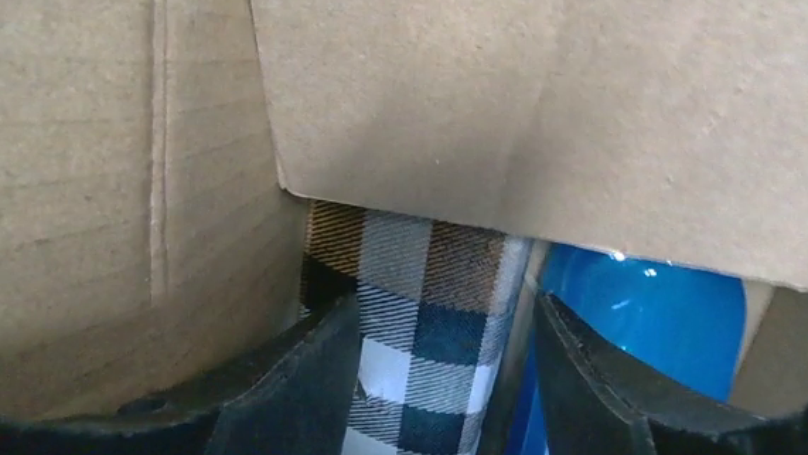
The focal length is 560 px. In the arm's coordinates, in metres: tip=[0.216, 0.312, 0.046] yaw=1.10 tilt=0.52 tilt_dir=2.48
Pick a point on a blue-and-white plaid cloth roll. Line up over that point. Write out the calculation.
Blue-and-white plaid cloth roll: at (418, 350)
Spot straight below the gripper: (443, 302)
Offset right in the picture ≈ -0.007 m
Offset up in the picture ≈ -0.016 m
Picture right, in the arm's axes = (cos(yaw), sin(yaw)) = (cos(1.10), sin(1.10)) = (0.454, 0.891)
Picture up, in the arm's axes = (-sin(yaw), cos(yaw)) = (-0.891, 0.454)
Move = offset right × picture right + offset up × picture up = -0.007 × (0.454, 0.891) + (-0.016) × (-0.891, 0.454) = (0.011, -0.014) m
Target = tip + move = (0.216, 0.312) + (0.011, -0.014) = (0.227, 0.298) m
Distance to move = √(0.011² + (-0.014)²) = 0.018 m
Lined up already (within 0.02 m)? 0.018 < 0.02, so yes
